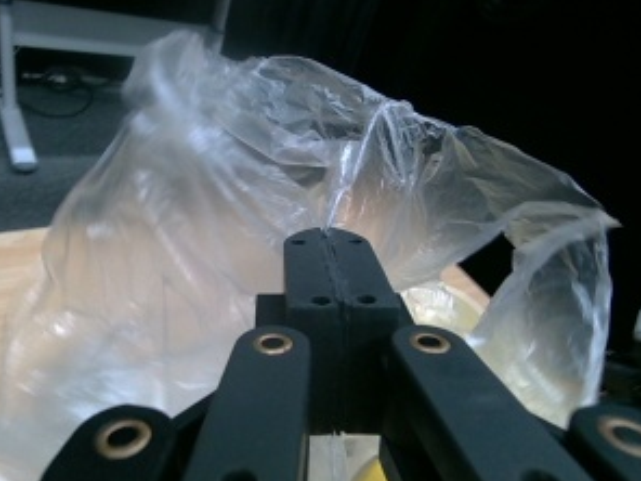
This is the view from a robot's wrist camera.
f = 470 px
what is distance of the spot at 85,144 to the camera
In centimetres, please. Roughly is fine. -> 164
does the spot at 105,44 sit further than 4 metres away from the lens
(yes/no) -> No
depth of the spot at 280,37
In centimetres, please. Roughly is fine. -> 229
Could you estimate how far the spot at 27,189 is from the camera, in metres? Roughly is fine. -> 1.36
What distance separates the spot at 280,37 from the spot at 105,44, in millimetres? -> 884
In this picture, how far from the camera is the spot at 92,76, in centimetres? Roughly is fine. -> 201
